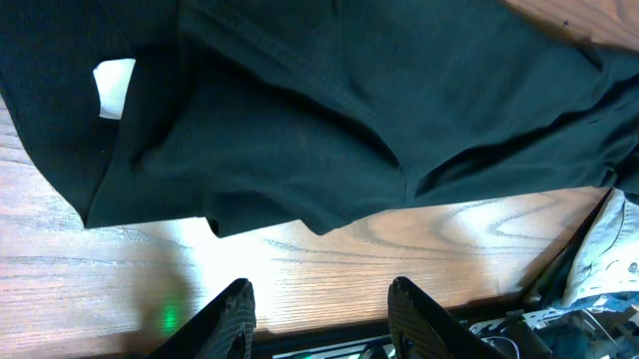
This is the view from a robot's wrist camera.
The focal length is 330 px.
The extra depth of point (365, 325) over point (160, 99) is 24.7 centimetres.
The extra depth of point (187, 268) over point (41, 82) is 10.3 centimetres.
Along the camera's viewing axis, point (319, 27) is 17.3 centimetres out.
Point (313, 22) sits 17.1 centimetres from the camera.
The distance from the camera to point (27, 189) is 18.2 centimetres.
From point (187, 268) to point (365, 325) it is 25.2 centimetres.
